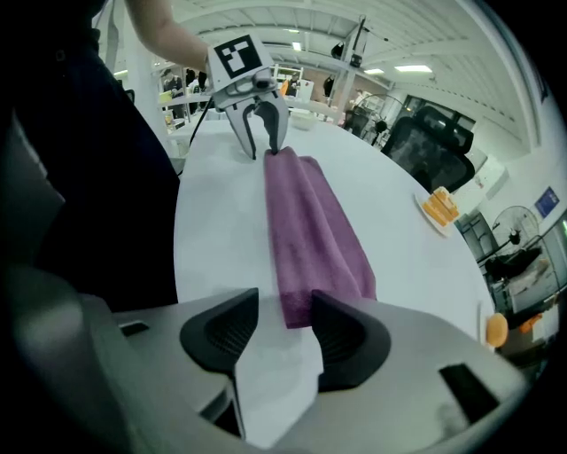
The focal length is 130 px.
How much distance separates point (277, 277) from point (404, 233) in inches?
9.12

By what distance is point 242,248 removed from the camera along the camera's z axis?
0.141 m

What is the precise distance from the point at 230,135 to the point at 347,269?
41.2cm

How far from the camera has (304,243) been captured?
0.490ft

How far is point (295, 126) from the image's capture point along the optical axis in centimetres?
42.4

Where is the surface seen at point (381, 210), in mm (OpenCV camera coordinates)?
(179, -21, 213)

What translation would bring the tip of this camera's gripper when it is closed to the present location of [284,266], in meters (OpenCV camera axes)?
(0.007, -0.008, 0.024)

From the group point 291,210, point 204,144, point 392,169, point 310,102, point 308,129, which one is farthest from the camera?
point 310,102

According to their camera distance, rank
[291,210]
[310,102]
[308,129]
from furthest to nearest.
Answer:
[310,102], [308,129], [291,210]

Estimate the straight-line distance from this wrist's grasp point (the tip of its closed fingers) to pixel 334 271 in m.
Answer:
0.057

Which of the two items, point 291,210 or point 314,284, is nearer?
point 314,284

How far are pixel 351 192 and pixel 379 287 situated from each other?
6.50 inches

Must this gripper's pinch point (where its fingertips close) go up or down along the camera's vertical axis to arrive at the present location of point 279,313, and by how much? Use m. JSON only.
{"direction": "down", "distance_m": 0.031}

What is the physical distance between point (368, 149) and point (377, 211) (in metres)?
0.376

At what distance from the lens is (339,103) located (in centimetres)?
86.8

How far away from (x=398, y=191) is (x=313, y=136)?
304 mm

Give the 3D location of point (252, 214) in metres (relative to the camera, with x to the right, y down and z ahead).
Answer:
(-0.042, -0.010, 0.170)

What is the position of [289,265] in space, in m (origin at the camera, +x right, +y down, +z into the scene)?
(0.005, 0.044, 0.130)

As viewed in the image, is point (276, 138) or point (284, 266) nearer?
point (284, 266)

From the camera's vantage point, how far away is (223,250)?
13.6 cm

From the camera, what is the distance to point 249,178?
0.693ft

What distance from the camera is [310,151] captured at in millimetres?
309

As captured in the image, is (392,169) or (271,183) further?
(392,169)

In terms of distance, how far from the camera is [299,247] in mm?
145

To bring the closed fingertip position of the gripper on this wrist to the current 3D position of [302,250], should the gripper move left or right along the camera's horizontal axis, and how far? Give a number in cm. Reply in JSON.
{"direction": "right", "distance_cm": 2.7}

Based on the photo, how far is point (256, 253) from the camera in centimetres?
14.0
